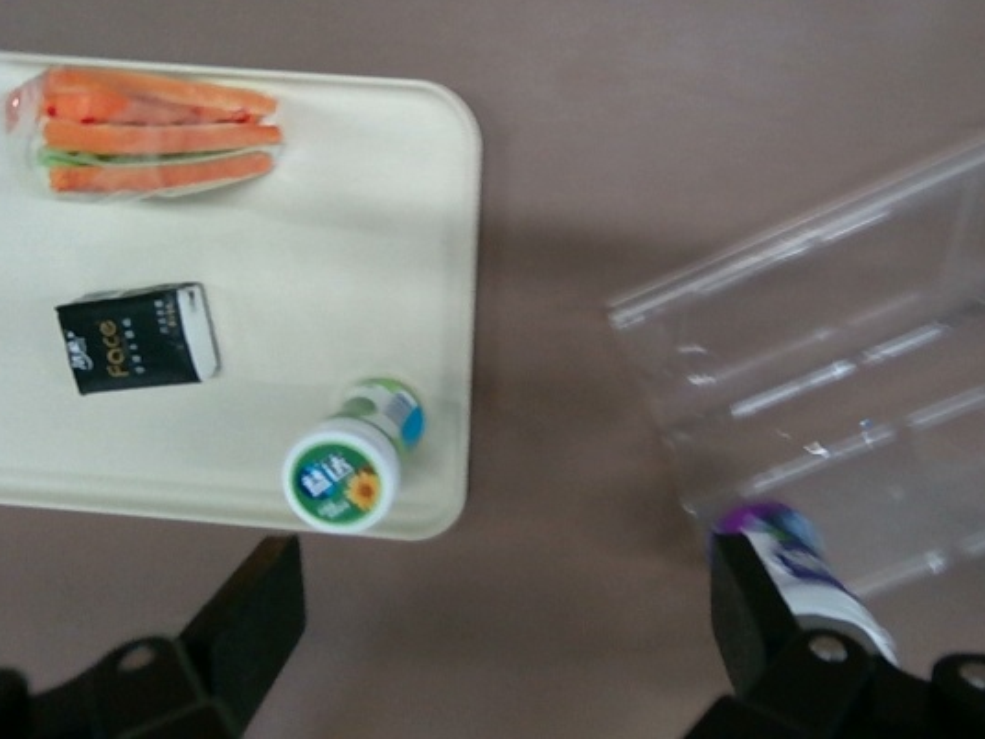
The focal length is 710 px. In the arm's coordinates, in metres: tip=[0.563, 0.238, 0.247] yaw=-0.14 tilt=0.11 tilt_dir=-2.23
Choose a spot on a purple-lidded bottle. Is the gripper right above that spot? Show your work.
Purple-lidded bottle: pixel (794, 557)
Where the gripper would land: (565, 293)
Error right in the image ≈ 0.097 m
Error up in the image ≈ -0.080 m
Image right, in the arm's axes = (cos(yaw), sin(yaw)) = (cos(-0.14), sin(-0.14)) = (0.990, -0.140)
Image up, in the arm's axes = (-sin(yaw), cos(yaw)) = (0.140, 0.990)
Move = error right · image right + error up · image up = 0.097 · (0.990, -0.140) + (-0.080) · (0.140, 0.990) = (0.085, -0.093) m
Target = tip + move = (0.563, 0.238) + (0.085, -0.093) = (0.648, 0.145) m
Distance to move = √(0.085² + (-0.093)²) = 0.126 m
Lined up (within 0.02 m)? 0.126 ≥ 0.02, so no
